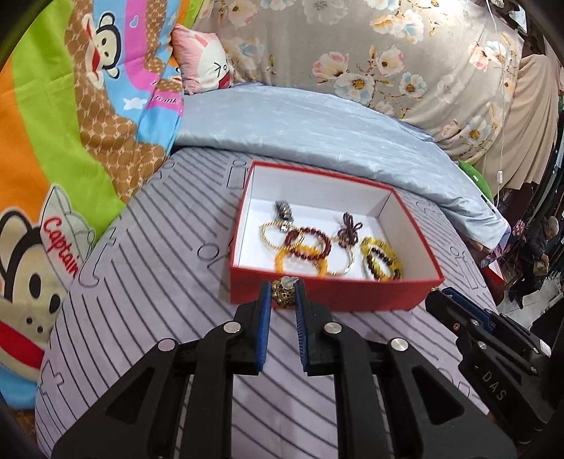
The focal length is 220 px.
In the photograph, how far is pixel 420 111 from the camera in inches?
36.80

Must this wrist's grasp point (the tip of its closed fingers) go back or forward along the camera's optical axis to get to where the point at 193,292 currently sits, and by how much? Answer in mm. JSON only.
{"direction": "forward", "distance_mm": 72}

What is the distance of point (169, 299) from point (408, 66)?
135.4 cm

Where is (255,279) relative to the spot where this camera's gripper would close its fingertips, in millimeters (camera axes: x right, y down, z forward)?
(-21, 6, 40)

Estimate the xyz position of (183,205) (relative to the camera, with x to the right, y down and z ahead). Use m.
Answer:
(-0.143, -0.035, 0.293)

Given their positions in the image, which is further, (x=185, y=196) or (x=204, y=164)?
(x=204, y=164)

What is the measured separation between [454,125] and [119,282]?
5.012 feet

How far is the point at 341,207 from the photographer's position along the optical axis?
34.4 centimetres

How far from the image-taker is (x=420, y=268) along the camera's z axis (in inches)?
9.22

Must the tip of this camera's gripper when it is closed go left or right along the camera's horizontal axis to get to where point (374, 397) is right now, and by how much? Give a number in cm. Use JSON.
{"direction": "right", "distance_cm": 2.6}

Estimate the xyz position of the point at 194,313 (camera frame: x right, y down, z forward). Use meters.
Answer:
(-0.085, 0.082, 0.187)

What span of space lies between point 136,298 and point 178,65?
35.88 inches

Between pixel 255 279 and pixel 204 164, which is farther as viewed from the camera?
pixel 204 164

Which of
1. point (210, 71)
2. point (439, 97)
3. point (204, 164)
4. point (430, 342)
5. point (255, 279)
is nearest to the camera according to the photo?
point (255, 279)

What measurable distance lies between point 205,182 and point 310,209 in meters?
0.179

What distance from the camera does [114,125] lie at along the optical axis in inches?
11.28

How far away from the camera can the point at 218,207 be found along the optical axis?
0.304 m

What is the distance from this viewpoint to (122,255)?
209 mm

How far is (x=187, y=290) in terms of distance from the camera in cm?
20.2

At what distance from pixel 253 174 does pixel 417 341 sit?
1.027 feet

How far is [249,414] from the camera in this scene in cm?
12.9

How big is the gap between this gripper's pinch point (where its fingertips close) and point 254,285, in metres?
0.052

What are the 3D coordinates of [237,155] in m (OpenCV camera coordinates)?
(-0.093, -0.155, 0.429)

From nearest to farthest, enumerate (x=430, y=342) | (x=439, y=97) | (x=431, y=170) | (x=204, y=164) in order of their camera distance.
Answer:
(x=430, y=342) → (x=204, y=164) → (x=431, y=170) → (x=439, y=97)

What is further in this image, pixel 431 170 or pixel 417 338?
pixel 431 170

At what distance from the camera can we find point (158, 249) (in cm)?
22.9

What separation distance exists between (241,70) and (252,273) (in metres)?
1.178
